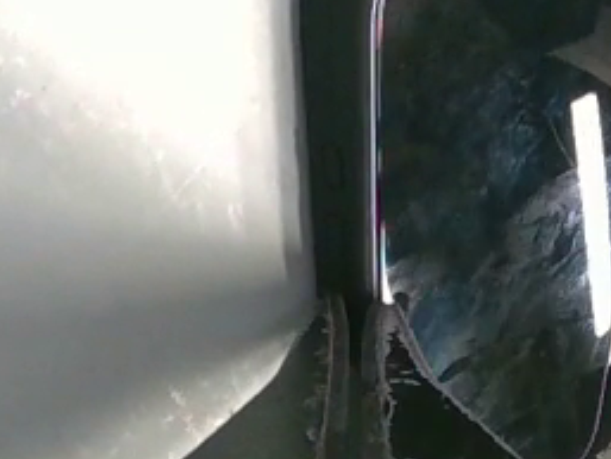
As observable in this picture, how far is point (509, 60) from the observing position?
0.467 ft

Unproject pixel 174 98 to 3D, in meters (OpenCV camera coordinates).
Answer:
(-0.016, -0.016, 0.114)

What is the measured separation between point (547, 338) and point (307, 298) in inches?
2.62

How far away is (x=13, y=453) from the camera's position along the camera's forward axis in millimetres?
115

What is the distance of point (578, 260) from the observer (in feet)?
0.62

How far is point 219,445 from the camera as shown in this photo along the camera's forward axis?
0.09 meters

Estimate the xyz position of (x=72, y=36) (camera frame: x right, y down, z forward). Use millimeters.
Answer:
(-25, -21, 100)

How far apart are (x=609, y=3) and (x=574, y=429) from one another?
0.11 m

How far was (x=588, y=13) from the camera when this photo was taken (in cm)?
15.3

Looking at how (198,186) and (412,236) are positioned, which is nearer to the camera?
(198,186)

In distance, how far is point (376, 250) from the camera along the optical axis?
0.453 feet

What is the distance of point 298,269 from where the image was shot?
5.72 inches

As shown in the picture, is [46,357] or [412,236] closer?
[46,357]

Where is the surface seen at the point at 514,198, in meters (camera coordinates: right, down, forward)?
(0.037, -0.005, 0.160)

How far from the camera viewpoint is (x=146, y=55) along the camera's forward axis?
10.8 centimetres

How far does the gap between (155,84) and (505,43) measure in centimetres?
5.7

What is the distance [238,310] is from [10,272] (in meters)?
0.04

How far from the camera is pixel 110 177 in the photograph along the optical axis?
0.11m

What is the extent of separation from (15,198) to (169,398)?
0.142 ft
